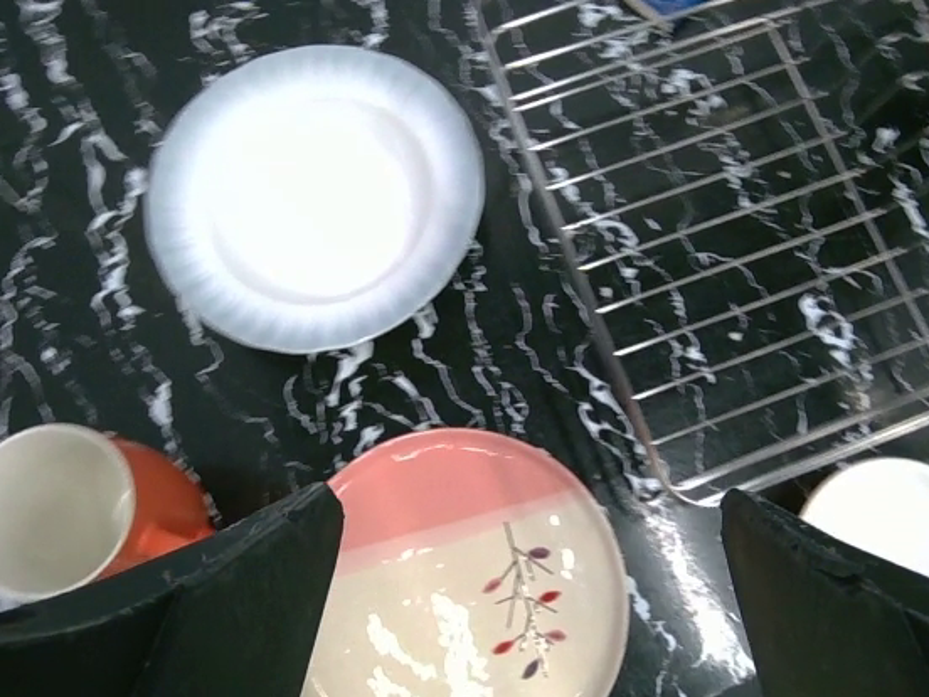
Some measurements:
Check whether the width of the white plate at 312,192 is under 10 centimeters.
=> no
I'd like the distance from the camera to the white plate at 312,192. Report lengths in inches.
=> around 17.1 inches
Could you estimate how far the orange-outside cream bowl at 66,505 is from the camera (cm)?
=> around 36.1 centimeters
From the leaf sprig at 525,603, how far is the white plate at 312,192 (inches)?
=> around 11.8 inches
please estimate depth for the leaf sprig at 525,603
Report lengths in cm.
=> around 39.2 centimeters
